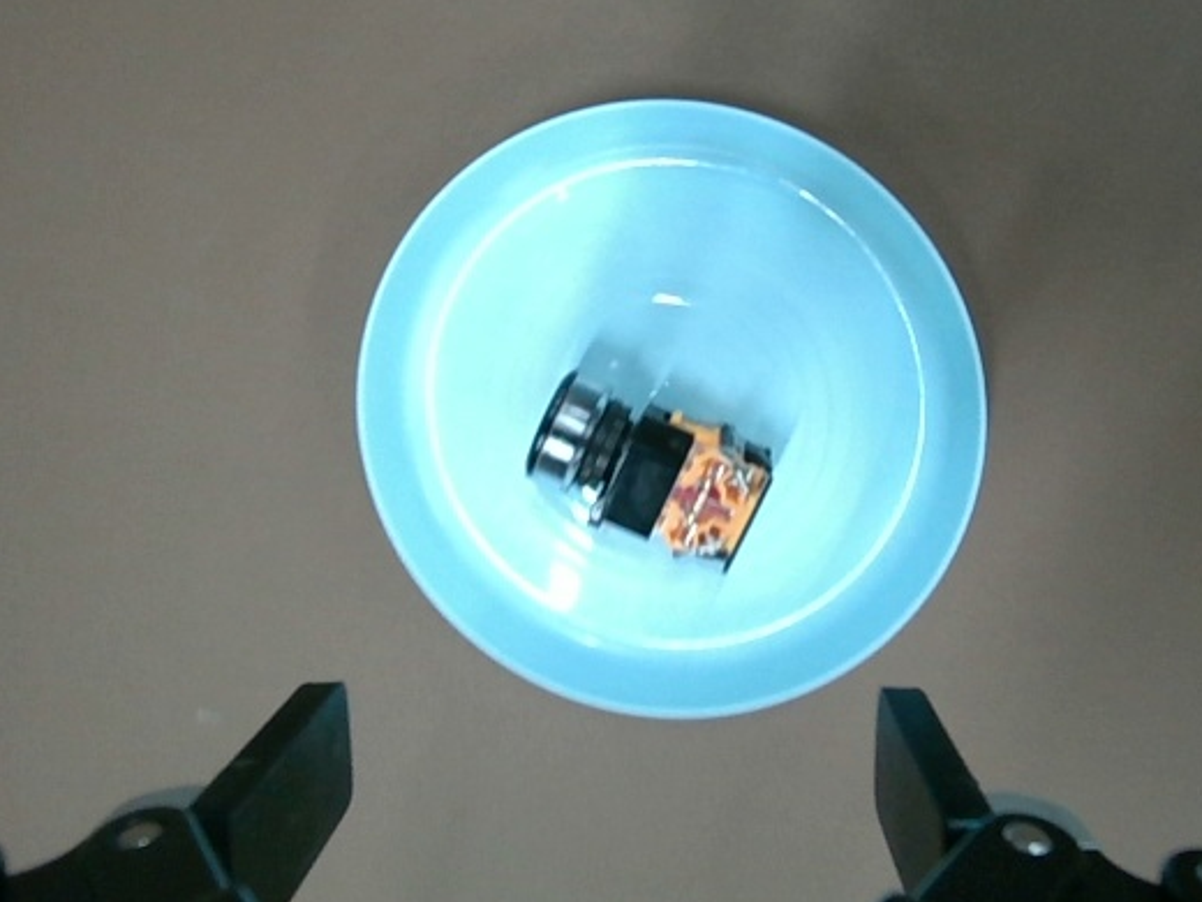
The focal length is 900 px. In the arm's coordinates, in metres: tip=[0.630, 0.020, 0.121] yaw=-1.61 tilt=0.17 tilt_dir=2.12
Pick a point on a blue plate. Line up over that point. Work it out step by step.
Blue plate: pixel (401, 373)
Going straight down, the gripper lands at: (680, 555)
Gap right in the picture: about -0.088 m
Gap up in the picture: about 0.049 m
Picture right, in the arm's axes = (cos(yaw), sin(yaw)) = (cos(-1.61), sin(-1.61)) = (-0.039, -0.999)
Picture up, in the arm's axes = (-sin(yaw), cos(yaw)) = (0.999, -0.039)
Move = gap right * picture right + gap up * picture up = -0.088 * (-0.039, -0.999) + 0.049 * (0.999, -0.039) = (0.052, 0.086) m
New position = tip + move = (0.630, 0.020) + (0.052, 0.086) = (0.682, 0.106) m
Length of the move = sqrt(0.052^2 + 0.086^2) = 0.100 m
Lined up to begin with (within 0.02 m)? 0.100 >= 0.02, so no
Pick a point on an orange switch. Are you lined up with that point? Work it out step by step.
Orange switch: pixel (650, 470)
Going straight down, the gripper lands at: (680, 555)
Gap right in the picture: about -0.007 m
Gap up in the picture: about 0.025 m
Picture right, in the arm's axes = (cos(yaw), sin(yaw)) = (cos(-1.61), sin(-1.61)) = (-0.039, -0.999)
Picture up, in the arm's axes = (-sin(yaw), cos(yaw)) = (0.999, -0.039)
Move = gap right * picture right + gap up * picture up = -0.007 * (-0.039, -0.999) + 0.025 * (0.999, -0.039) = (0.025, 0.006) m
New position = tip + move = (0.630, 0.020) + (0.025, 0.006) = (0.655, 0.026) m
Length of the move = sqrt(0.025^2 + 0.006^2) = 0.026 m
Lined up (within 0.02 m)? 0.026 >= 0.02, so no
